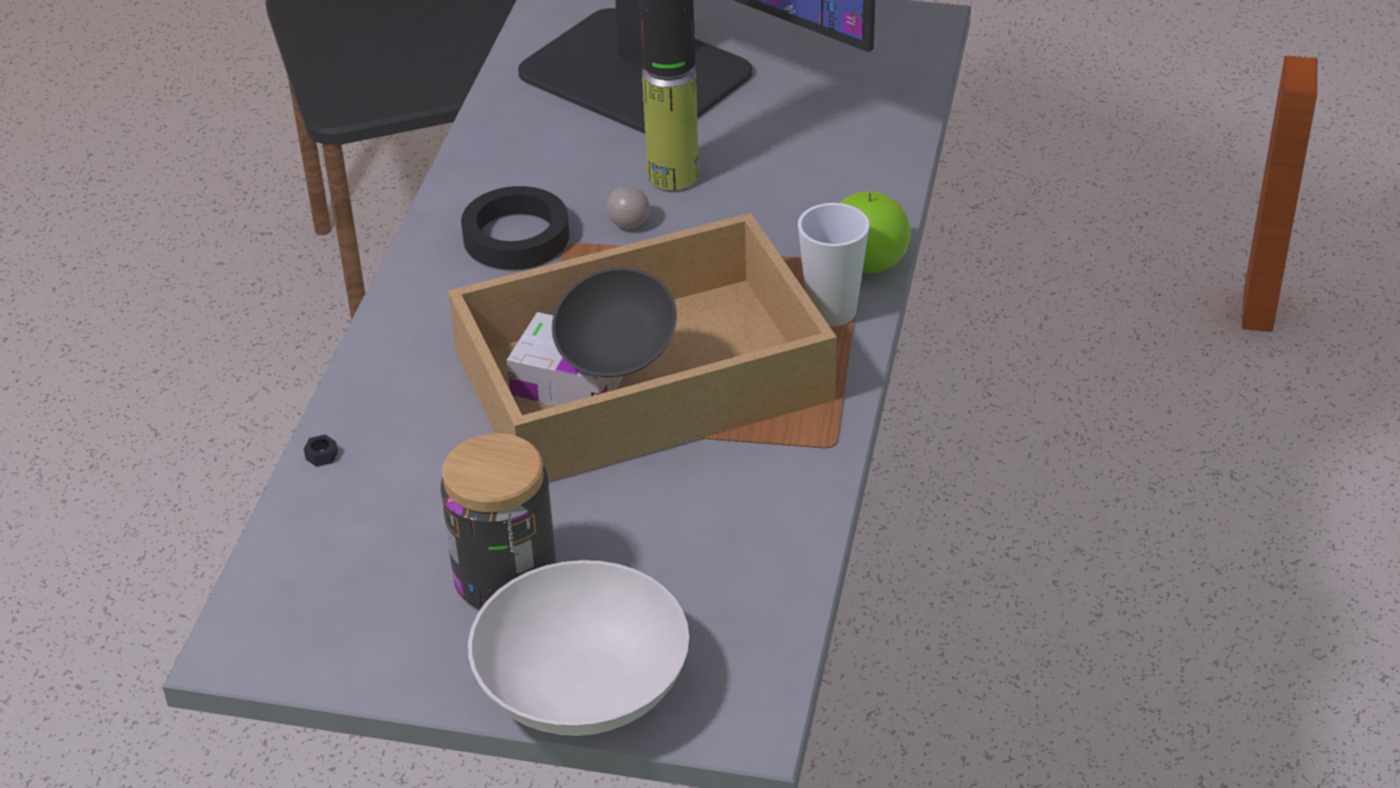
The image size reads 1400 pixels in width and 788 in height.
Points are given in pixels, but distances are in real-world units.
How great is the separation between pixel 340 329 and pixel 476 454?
178.6cm

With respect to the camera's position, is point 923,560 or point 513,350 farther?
point 923,560

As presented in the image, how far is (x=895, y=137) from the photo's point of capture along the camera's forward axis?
7.652ft

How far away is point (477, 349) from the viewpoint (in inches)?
77.56

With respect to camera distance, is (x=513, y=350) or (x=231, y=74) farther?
(x=231, y=74)

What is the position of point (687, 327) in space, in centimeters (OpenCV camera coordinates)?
(-1.2, -6.3, 209.8)

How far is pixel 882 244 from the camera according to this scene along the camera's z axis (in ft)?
6.922

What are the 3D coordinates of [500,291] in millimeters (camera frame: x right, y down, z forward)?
(-184, -94, 2045)

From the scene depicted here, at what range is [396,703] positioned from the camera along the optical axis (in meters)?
1.764

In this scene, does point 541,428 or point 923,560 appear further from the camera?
point 923,560

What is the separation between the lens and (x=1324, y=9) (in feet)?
13.643

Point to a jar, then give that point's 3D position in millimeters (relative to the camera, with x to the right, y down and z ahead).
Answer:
(495, 514), at (-162, 95, 1759)

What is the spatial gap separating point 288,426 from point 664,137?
51.60 inches

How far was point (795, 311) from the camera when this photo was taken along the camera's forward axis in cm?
203.0

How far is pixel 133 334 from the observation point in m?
3.528

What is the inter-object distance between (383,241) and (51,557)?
32.50 inches

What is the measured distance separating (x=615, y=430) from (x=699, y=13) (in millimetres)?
751

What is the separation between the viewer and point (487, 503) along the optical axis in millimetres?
1750

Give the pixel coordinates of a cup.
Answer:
(833,258)
